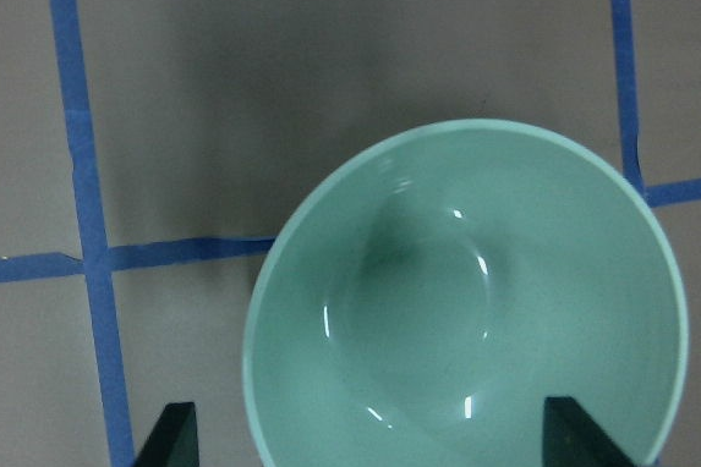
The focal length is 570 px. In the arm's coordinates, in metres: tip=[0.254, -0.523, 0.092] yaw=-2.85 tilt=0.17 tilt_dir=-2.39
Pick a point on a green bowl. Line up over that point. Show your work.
Green bowl: pixel (475, 270)
Going straight down, the gripper lands at: (328, 343)
Gap right in the image ≈ 0.065 m
Gap up in the image ≈ 0.026 m
Image right, in the arm's axes = (cos(yaw), sin(yaw)) = (cos(-2.85), sin(-2.85)) = (-0.958, -0.287)
Image up, in the arm's axes = (-sin(yaw), cos(yaw)) = (0.287, -0.958)
Move = gap right × image right + gap up × image up = 0.065 × (-0.958, -0.287) + 0.026 × (0.287, -0.958) = (-0.055, -0.044) m
Goal = tip + move = (0.254, -0.523) + (-0.055, -0.044) = (0.199, -0.567) m
Length of the move = √((-0.055)² + (-0.044)²) = 0.070 m
Lined up before moving (within 0.02 m)? 0.070 ≥ 0.02, so no
